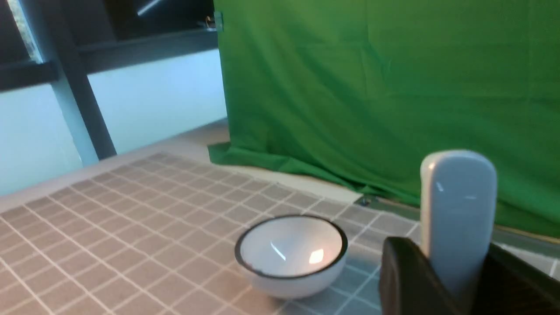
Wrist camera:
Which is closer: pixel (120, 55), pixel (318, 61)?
The closer one is pixel (318, 61).

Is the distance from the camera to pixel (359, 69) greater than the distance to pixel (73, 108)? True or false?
False

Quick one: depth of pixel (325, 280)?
It's roughly 0.358 m from the lens.

